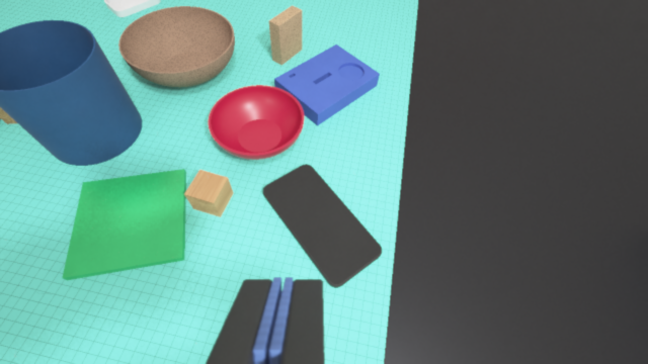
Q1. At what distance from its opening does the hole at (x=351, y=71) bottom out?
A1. 0.5 cm

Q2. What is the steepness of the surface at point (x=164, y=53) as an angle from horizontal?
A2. 34°

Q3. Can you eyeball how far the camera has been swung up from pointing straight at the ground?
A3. 33°

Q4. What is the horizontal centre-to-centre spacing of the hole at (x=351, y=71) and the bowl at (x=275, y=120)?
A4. 16.1 cm

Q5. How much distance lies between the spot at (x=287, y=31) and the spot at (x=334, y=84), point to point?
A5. 10.6 cm

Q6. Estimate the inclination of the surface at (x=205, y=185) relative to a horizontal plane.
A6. 0°

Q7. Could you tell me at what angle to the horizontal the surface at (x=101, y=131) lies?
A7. 90°

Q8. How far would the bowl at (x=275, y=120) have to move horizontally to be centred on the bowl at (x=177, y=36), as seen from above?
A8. 17.1 cm

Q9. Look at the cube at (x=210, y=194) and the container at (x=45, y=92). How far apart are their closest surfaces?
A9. 11.6 cm

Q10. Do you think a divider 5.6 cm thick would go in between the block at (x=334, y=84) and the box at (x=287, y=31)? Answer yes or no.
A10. no

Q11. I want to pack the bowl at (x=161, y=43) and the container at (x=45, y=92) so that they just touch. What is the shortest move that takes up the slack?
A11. 2.4 cm

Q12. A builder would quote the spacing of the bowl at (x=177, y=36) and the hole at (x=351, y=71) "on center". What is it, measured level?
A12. 23.8 cm

